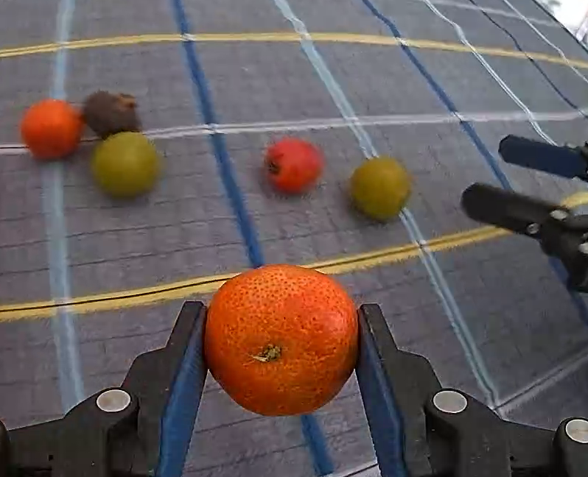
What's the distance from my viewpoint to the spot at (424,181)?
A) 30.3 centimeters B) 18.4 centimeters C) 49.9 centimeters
A
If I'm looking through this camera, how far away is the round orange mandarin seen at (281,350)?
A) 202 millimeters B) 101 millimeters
B
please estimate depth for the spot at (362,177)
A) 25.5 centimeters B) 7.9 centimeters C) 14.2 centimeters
A
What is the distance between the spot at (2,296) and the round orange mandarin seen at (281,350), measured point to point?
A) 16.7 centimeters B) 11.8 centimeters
A
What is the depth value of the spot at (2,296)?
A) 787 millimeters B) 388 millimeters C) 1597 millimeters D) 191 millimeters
D
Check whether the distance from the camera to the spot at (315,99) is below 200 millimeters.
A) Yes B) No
B
